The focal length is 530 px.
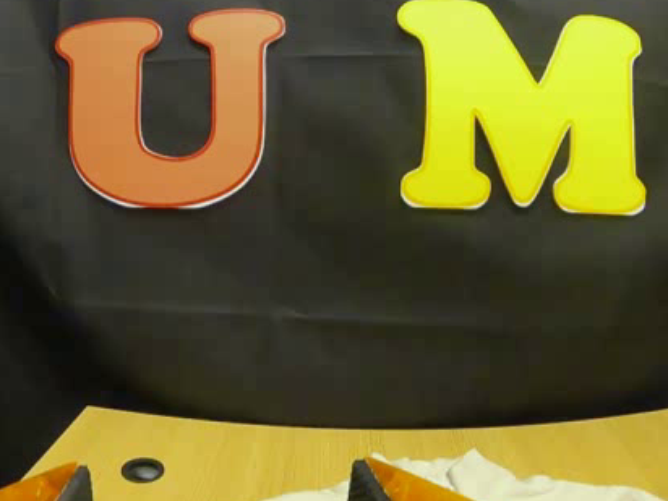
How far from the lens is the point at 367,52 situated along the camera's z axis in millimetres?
597

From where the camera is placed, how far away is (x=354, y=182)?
62.0 centimetres

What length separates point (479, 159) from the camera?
2.003 feet

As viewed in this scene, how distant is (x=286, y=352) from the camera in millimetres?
655

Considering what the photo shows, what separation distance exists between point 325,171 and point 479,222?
0.203m

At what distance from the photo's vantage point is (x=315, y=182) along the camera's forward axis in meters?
0.623

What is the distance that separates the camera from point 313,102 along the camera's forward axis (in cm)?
61.0

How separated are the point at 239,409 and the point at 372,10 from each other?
620mm

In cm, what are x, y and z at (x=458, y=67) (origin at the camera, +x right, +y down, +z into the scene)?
(16.0, -25.0, 58.8)

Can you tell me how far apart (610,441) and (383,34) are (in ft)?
2.254

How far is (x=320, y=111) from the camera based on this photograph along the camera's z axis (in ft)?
2.005

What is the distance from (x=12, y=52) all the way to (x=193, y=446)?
0.671 m

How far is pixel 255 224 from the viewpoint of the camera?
63.3 centimetres

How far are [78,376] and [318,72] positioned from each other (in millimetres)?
601

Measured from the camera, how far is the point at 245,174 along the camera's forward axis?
24.59 inches

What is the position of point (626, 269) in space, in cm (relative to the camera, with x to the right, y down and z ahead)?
(41.4, 2.8, 64.4)

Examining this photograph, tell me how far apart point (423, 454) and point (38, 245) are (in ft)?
1.994

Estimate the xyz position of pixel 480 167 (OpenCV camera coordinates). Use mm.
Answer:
(183, -113, 613)
